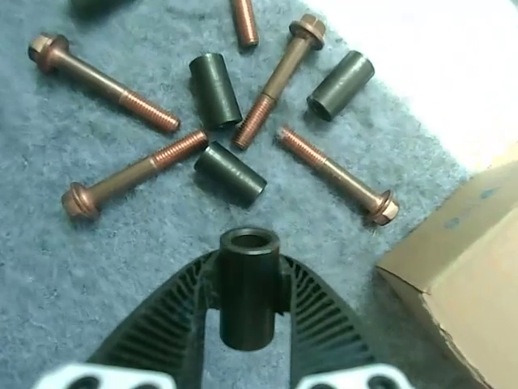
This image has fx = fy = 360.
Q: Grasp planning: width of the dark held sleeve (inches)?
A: 0.8 in
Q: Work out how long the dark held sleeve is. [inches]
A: 1.6 in
